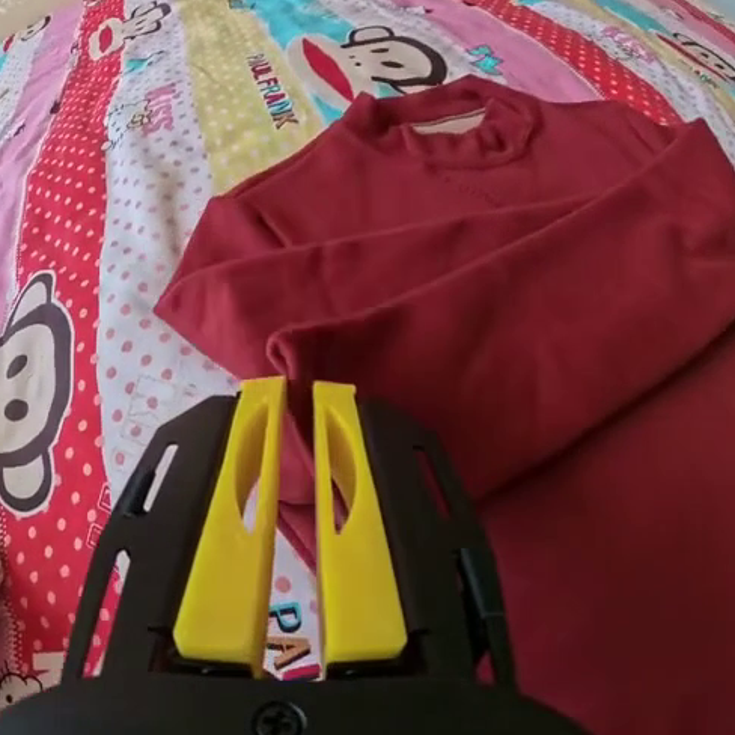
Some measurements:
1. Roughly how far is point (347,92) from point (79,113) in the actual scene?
Best guess: 41.7 cm.
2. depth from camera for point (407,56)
Point (407,56) sits about 49.3 cm away.
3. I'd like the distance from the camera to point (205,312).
I'd say 28.3 cm.
